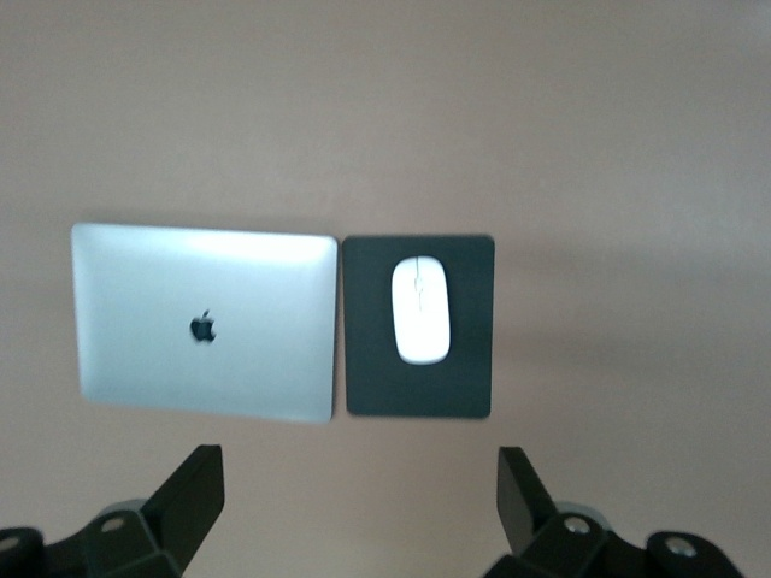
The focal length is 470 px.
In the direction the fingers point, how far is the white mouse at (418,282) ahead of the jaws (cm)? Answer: I'd say 33.7 centimetres.
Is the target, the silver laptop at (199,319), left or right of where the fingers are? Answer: Confirmed: left.
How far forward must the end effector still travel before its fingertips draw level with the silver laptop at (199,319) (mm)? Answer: Approximately 365 millimetres.
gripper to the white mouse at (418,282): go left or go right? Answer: My answer: right.
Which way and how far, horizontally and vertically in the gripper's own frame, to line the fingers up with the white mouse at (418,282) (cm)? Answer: Move the gripper 4.1 centimetres right and 4.5 centimetres up.
